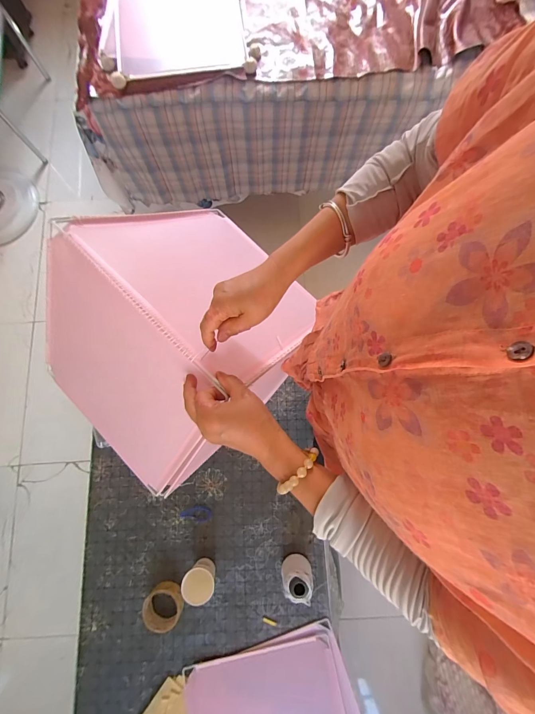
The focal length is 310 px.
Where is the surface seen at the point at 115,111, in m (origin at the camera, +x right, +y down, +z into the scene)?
(-0.435, -0.701, 0.879)

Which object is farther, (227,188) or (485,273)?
(227,188)

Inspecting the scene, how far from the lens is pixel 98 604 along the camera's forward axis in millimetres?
770

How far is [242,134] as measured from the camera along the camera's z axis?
0.928m

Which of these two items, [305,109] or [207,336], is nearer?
[207,336]

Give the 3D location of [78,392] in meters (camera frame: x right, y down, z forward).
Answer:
(-0.352, 0.067, 0.574)

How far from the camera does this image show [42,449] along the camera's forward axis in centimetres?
133.0

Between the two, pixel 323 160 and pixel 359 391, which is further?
pixel 323 160

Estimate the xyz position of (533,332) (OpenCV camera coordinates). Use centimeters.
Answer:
(11.9, -1.1, 13.8)

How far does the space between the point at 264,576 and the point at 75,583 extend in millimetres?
1007

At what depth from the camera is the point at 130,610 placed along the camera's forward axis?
0.771m

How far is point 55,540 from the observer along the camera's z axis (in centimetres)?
129.9

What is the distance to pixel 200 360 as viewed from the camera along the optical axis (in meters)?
0.384

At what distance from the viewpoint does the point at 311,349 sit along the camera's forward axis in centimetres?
36.6

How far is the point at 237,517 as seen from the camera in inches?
31.56

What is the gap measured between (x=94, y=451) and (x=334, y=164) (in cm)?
118.1

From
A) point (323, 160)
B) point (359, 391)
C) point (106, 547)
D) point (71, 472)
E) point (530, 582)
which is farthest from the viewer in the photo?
point (71, 472)

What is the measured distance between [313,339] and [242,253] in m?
0.343

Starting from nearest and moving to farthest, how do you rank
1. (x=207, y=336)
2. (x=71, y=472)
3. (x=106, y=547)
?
(x=207, y=336) → (x=106, y=547) → (x=71, y=472)

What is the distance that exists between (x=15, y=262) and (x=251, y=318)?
1681 mm

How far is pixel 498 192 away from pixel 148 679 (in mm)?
1109

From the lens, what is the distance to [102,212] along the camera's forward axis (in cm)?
150.7

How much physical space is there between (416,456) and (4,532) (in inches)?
68.55
